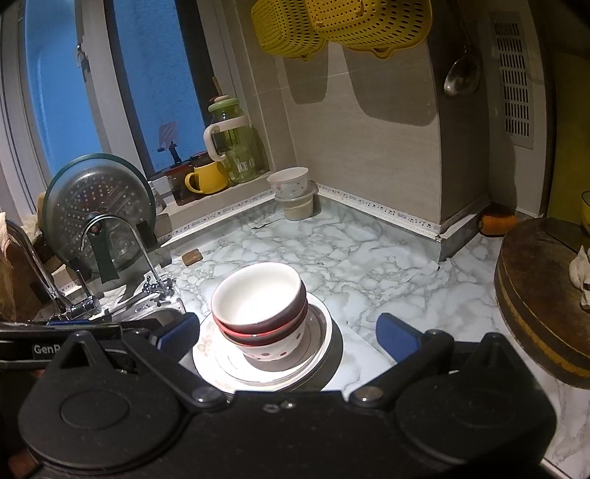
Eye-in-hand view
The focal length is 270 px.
- What distance is the plates near x=320, y=335 from the camera at, in inches?
- The depth is 14.3 inches.
- How far away from the viewer does the spot at x=203, y=369 sit, in inches?
- Its depth is about 13.3 inches.
- Is the spot at x=192, y=401 further back in the scene than the spot at x=230, y=144?
- no
- What is the Euclidean distance between the plates near x=320, y=335 and the spot at x=204, y=128, in inches?
- 27.1 inches
- depth from camera for the spot at x=204, y=128
Give it in inches.
- Maybe 29.4 inches.
- Which one's nearer, the spot at x=332, y=127 or the spot at x=304, y=164?
- The spot at x=332, y=127.
